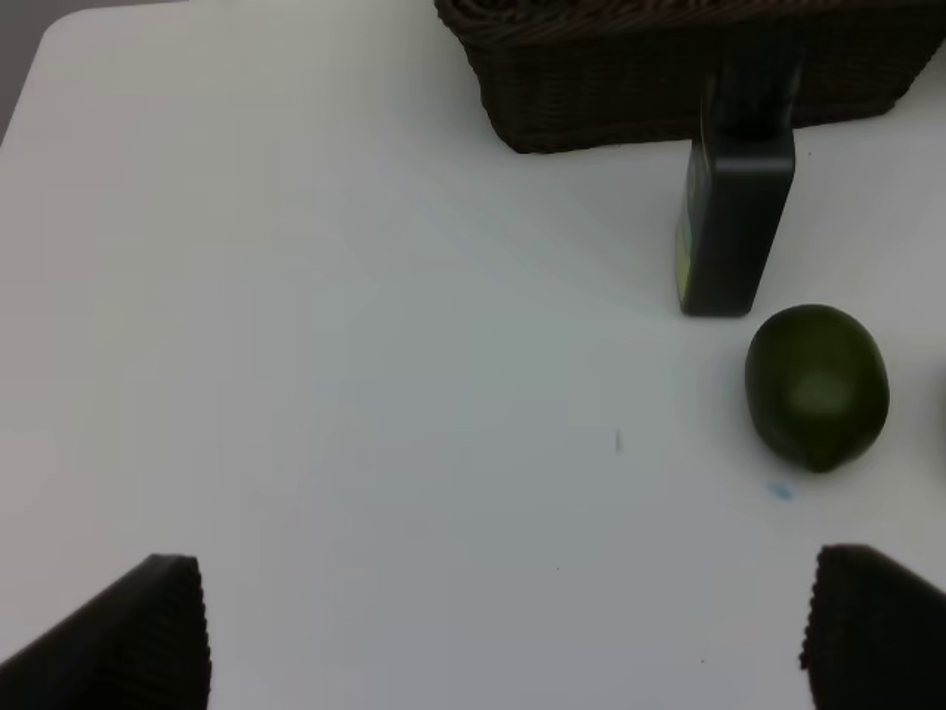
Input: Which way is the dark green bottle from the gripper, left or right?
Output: Should be right.
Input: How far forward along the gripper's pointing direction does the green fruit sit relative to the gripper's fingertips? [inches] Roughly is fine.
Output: About 9 inches along the axis.
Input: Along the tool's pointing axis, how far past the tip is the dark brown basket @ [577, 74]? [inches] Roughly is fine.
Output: 15 inches from the fingertips.
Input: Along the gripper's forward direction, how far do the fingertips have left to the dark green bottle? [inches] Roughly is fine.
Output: Approximately 10 inches.
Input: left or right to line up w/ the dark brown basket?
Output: For the dark brown basket, it's right.
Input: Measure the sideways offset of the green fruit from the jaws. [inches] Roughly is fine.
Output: Best guess: 5 inches to the right.
